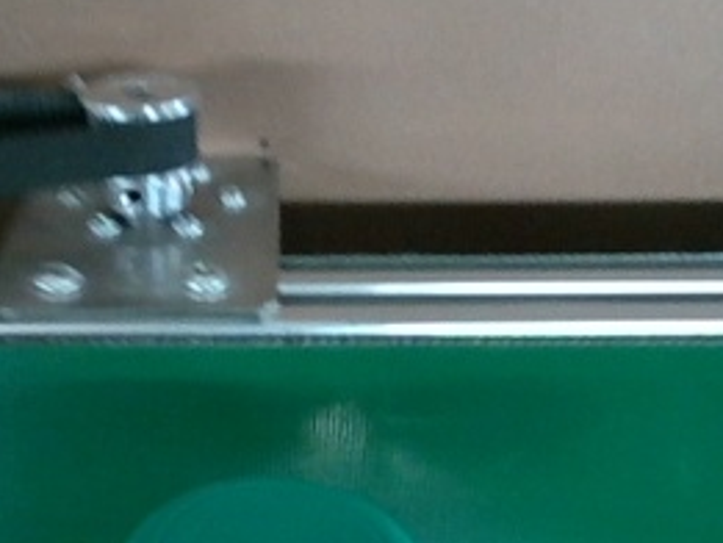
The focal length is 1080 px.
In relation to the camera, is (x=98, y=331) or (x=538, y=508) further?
(x=538, y=508)

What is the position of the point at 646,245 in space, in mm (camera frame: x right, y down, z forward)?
(65, -6, 250)

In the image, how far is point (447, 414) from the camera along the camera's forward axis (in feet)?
0.601

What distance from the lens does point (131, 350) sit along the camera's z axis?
6.77 inches

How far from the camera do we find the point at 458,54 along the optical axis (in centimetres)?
22.4

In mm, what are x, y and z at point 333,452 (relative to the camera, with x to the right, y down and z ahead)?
(-5, 31, 185)

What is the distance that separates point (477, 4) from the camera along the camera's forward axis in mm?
220

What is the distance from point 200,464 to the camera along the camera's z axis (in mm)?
184

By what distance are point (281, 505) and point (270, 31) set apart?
0.108 metres

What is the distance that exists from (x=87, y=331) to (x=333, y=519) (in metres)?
0.052

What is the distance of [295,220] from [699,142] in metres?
0.090

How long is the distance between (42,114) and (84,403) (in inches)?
2.06

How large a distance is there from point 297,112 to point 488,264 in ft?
0.195

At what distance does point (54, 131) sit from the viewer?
18.1 centimetres

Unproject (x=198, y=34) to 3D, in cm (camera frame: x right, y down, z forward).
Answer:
(-3.3, -4.8, 21.7)

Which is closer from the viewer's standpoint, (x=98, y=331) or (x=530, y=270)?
(x=98, y=331)

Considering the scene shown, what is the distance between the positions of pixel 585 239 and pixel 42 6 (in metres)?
0.128

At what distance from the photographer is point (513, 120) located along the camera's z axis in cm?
23.2

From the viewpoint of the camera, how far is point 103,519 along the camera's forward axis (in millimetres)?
188

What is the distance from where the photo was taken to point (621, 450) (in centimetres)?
19.0
